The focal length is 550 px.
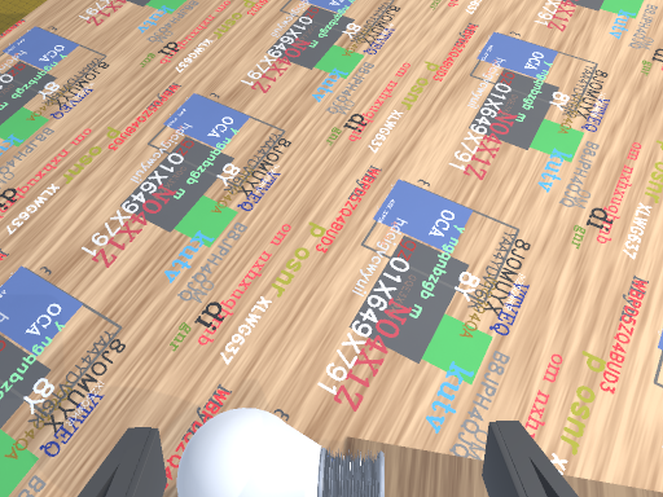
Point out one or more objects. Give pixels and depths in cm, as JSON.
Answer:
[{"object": "bulb", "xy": [268, 476], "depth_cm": 21.1}]

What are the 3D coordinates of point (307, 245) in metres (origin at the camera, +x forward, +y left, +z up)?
(0.322, 0.014, 0.002)

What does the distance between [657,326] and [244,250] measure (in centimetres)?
22.5

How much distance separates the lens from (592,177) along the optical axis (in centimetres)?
34.2

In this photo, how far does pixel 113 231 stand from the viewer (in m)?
0.331

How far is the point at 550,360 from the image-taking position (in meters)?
0.283

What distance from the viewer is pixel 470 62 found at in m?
0.399

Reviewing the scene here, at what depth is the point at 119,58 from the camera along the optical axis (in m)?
0.413

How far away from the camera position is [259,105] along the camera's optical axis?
1.255 ft

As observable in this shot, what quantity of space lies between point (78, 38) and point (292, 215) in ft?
0.810

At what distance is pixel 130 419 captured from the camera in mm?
273

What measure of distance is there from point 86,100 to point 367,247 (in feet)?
0.768

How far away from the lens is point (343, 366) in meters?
0.284

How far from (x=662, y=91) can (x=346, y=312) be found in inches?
10.76

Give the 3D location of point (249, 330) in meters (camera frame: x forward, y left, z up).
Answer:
(0.296, 0.044, -0.044)
